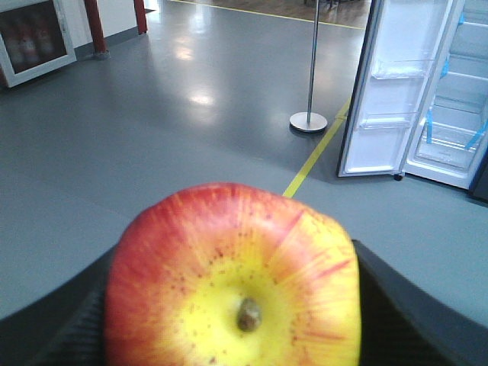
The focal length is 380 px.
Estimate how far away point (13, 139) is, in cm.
254.2
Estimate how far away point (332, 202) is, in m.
2.040
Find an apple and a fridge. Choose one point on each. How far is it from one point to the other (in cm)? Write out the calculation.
Apple: pixel (229, 274), depth ≈ 8.9 cm
Fridge: pixel (417, 117), depth ≈ 194.8 cm
Gap across the image ≈ 95.0 cm
Depth gap = 194.8 - 8.9 = 185.9 cm
Total distance = √(gap across the image² + depth gap²) = √(95.0² + 185.9²) = 208.8 cm
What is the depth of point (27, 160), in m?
2.339
